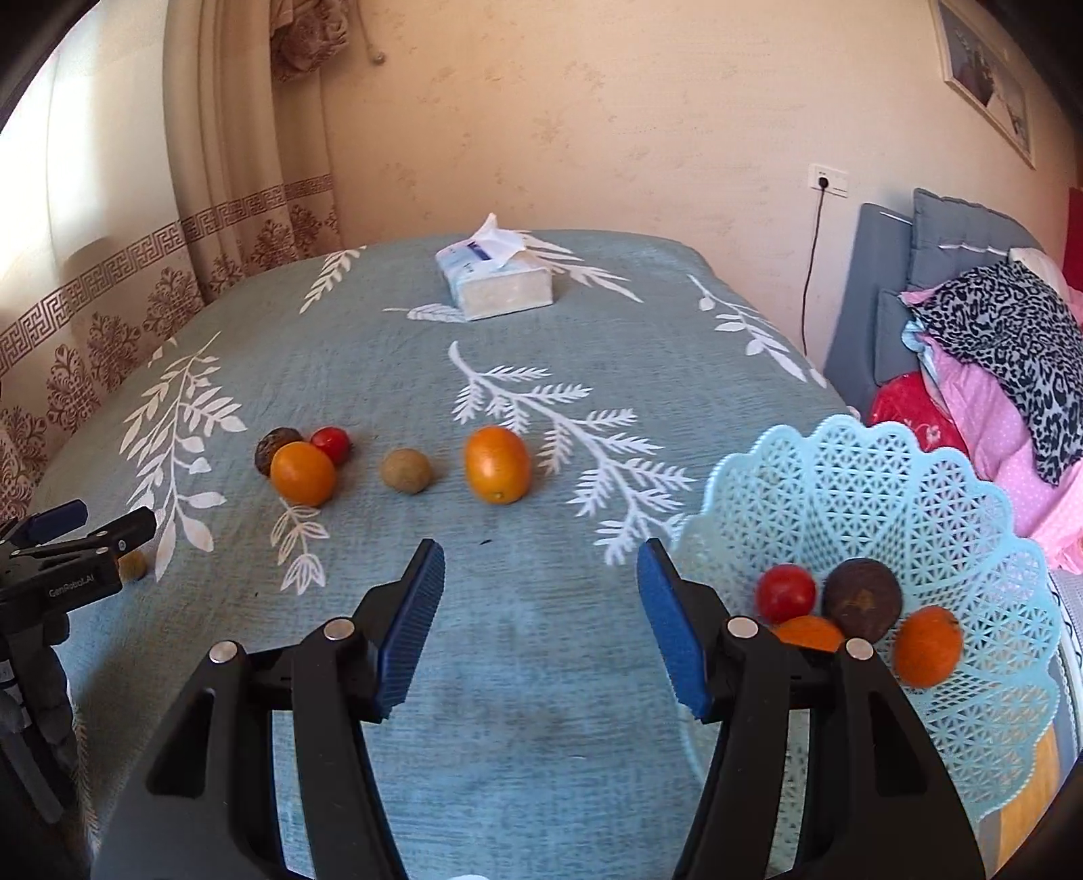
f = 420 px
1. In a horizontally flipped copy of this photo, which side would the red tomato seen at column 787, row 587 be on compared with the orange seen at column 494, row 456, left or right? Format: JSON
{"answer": "left"}
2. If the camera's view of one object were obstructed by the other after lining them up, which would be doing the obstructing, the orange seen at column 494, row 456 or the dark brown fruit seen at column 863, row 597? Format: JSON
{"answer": "the dark brown fruit"}
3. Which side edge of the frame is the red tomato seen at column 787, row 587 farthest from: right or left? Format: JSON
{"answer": "left"}
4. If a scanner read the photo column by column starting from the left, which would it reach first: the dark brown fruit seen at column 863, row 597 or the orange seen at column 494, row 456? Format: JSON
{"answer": "the orange"}
